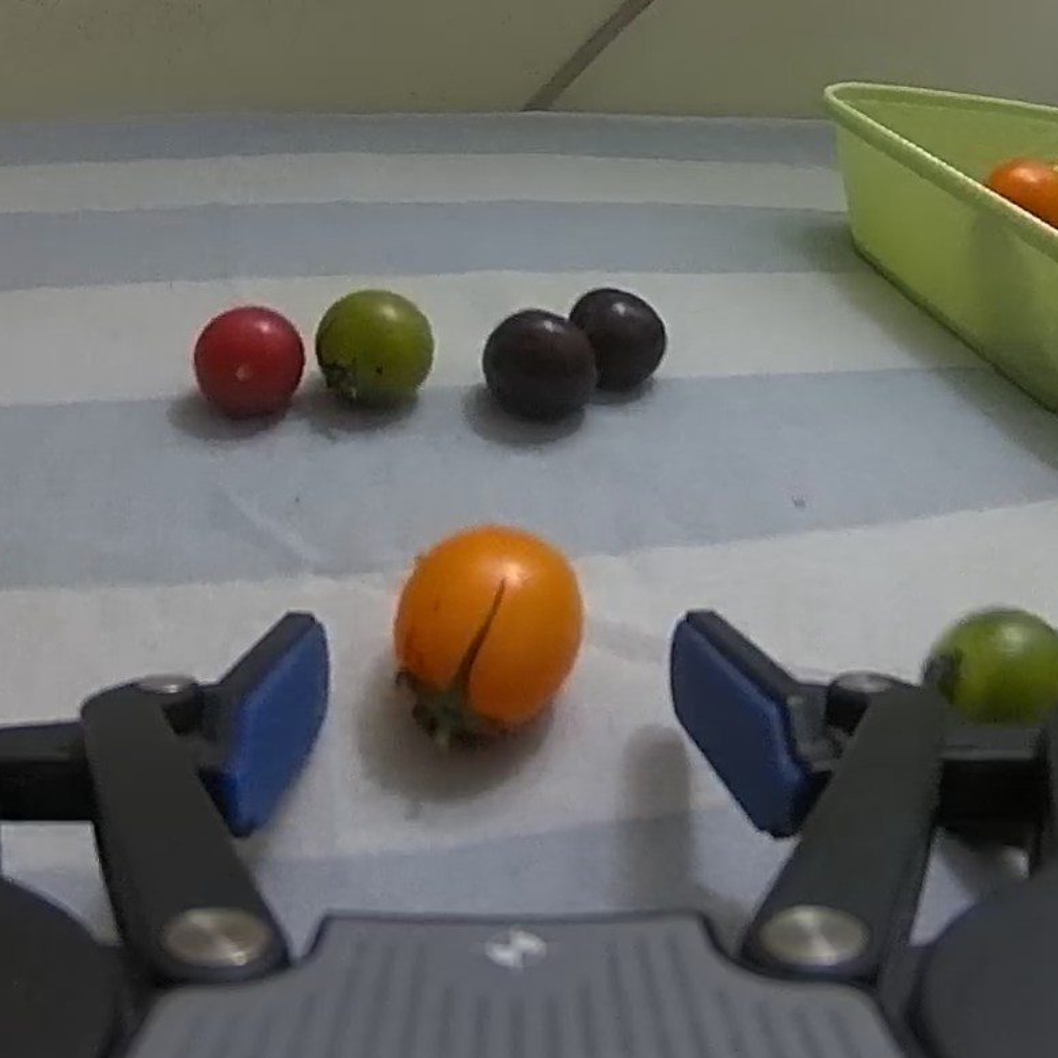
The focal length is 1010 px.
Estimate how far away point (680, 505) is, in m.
0.22
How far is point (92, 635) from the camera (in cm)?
16.8
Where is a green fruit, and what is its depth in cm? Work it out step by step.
Position in the image: (372, 341)
Edge pixels: (315, 348), (433, 348)
Size in pixels = 433 - 315 = 118 px
True size ~ 2.7 cm
Depth = focal length * true size / size in pixels = 1010 * 2.7 / 118 = 23.1 cm
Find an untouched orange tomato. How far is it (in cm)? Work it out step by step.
Position in the image: (486, 628)
Edge pixels: (474, 529), (504, 730)
Size in pixels = sqrt((504 - 474)**2 + (730 - 529)**2) = 203 px
True size ~ 3.2 cm
Depth = focal length * true size / size in pixels = 1010 * 3.2 / 203 = 15.9 cm
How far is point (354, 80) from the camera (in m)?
0.46
